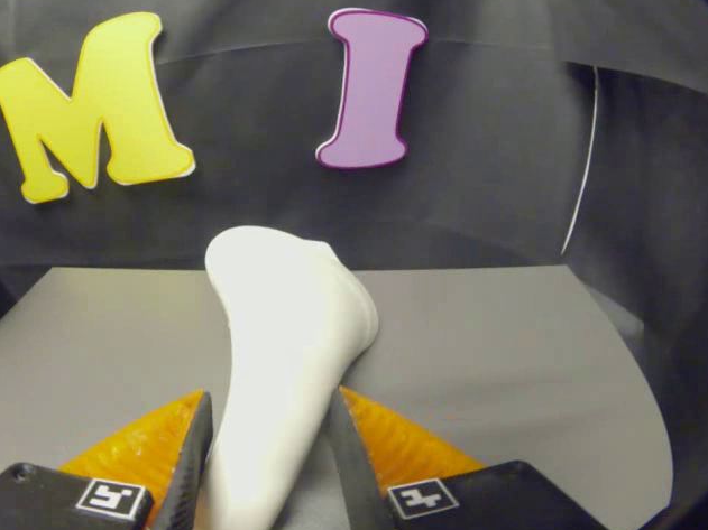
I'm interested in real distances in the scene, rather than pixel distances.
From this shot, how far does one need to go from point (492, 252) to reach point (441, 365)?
1.651 ft

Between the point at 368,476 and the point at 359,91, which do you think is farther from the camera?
the point at 359,91

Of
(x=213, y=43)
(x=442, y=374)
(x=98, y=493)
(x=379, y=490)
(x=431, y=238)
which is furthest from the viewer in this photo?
(x=431, y=238)

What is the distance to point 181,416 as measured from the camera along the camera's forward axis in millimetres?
112

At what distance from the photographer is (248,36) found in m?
0.39

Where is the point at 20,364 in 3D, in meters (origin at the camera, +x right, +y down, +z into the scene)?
(-0.249, 0.092, 0.185)

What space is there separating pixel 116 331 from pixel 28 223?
0.48 meters

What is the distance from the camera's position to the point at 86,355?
0.21m

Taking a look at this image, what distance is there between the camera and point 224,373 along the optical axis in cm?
21.3

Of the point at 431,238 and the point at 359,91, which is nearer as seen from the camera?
the point at 359,91

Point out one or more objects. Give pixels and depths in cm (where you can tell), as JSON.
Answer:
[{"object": "flat grey bench", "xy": [88, 350], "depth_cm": 21.3}, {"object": "smooth white plastic garment steamer", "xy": [278, 350]}]

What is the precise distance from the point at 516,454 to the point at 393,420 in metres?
0.11

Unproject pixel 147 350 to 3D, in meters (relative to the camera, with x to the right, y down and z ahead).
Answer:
(-0.142, 0.070, 0.222)

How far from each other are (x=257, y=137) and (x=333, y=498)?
506mm

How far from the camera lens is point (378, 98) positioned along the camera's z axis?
19.77 inches

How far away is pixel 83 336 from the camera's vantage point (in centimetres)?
22.3

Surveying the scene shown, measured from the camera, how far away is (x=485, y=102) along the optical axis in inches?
19.87

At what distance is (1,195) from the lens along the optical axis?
41.5 cm
